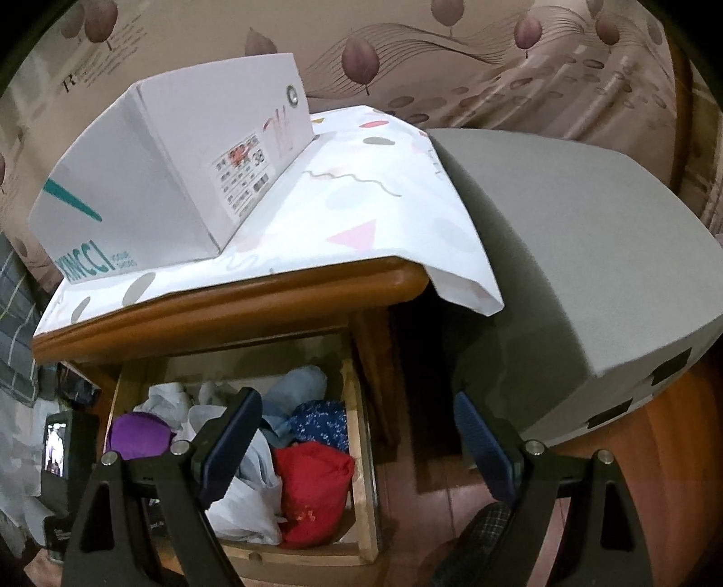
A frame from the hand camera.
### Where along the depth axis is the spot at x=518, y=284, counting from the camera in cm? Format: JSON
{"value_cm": 17.2}

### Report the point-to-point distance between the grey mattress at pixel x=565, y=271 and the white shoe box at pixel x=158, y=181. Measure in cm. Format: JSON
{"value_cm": 23.9}

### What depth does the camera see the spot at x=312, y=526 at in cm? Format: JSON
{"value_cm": 18.1}

